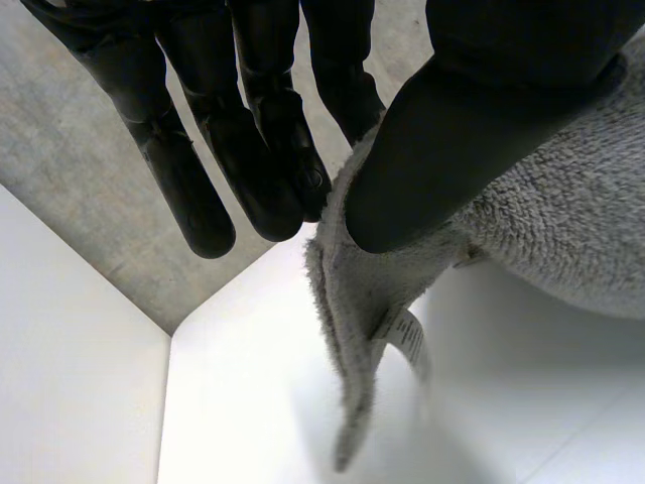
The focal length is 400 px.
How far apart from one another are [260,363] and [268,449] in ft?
0.377

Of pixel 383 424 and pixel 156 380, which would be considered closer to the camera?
pixel 383 424

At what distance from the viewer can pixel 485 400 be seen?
27.4cm

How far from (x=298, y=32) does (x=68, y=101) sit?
0.351 meters

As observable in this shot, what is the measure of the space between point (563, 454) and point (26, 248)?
1.983 feet

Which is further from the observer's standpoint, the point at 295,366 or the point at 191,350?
the point at 191,350

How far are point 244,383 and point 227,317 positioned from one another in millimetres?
166

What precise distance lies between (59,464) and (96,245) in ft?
1.152

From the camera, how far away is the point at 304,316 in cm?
47.2

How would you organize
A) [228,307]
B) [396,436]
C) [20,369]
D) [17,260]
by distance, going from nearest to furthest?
[396,436]
[20,369]
[17,260]
[228,307]

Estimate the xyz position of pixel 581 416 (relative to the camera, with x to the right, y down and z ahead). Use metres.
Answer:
(0.153, 0.102, 0.232)

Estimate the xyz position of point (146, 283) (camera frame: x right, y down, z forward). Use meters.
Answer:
(-0.293, 0.064, 0.653)

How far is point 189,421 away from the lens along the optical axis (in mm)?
447

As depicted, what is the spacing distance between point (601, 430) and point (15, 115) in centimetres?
71.5

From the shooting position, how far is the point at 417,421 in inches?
11.45

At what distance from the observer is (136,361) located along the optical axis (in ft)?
1.748

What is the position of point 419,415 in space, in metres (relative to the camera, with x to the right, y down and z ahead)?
(0.072, 0.127, 0.293)

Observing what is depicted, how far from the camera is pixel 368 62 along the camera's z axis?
66.0 cm

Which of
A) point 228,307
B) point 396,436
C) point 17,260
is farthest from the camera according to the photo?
point 228,307

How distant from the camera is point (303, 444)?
333 millimetres

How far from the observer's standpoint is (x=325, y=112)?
2.173ft

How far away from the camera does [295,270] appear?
1.880 ft
